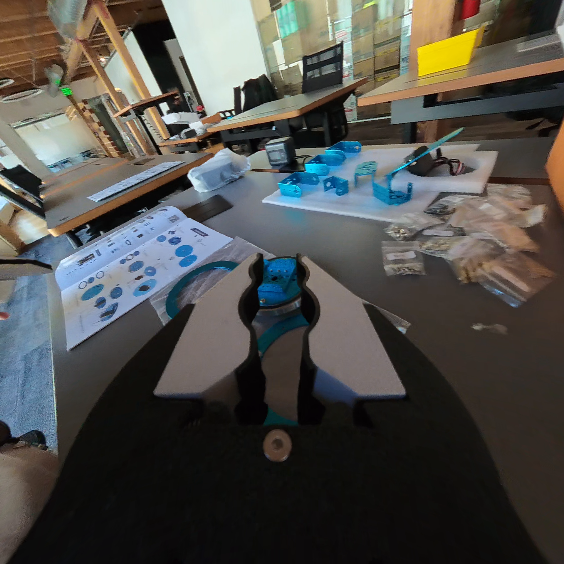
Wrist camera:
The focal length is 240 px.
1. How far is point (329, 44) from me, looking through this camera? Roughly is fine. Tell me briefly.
144 in.
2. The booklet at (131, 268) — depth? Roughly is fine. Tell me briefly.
18 in from the camera.
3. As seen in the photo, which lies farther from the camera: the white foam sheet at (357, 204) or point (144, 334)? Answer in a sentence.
I'd go with the white foam sheet at (357, 204).
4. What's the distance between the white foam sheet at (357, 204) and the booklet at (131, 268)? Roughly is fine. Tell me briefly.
About 17 in apart.
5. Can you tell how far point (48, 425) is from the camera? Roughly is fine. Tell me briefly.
Approximately 46 in.
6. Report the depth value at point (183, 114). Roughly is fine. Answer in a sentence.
The depth is 108 in.
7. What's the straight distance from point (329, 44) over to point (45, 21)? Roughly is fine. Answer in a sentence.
It's about 216 in.
